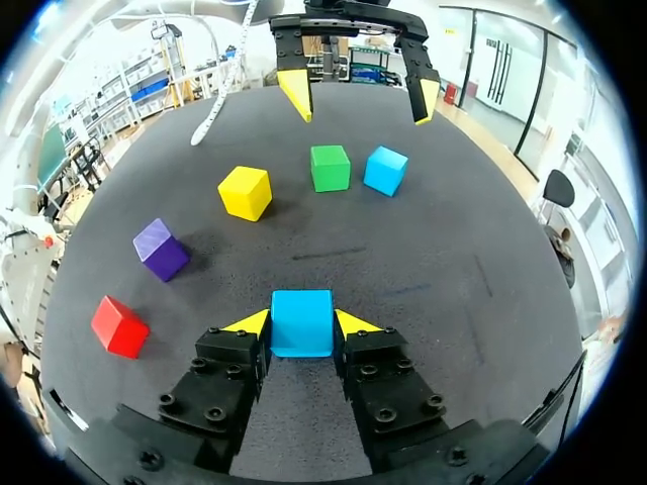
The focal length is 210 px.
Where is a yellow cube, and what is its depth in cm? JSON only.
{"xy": [246, 192], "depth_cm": 14.7}
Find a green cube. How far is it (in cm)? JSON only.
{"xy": [329, 161], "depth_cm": 16.9}
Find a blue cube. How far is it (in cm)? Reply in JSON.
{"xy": [385, 166], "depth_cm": 16.7}
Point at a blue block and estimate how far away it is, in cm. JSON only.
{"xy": [301, 312], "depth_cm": 9.6}
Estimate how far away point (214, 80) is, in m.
2.650
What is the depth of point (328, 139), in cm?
24.6
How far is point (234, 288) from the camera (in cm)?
13.4
